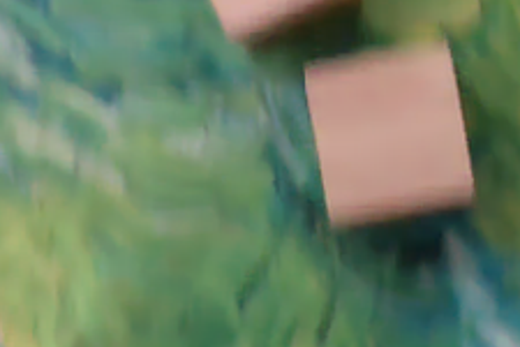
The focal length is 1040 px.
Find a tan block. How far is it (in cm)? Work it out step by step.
Location: (384, 93)
Endpoints: (375, 51), (405, 215)
Apparent span = √((405 − 375)² + (215 − 51)²) = 167 px
Actual span ≈ 6.7 cm
Depth = focal length × actual span ÷ apparent span = 1040 × 6.7 ÷ 167 = 41.7 cm
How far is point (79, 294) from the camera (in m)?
0.468
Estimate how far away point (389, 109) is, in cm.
41.7
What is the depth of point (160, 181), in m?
0.469
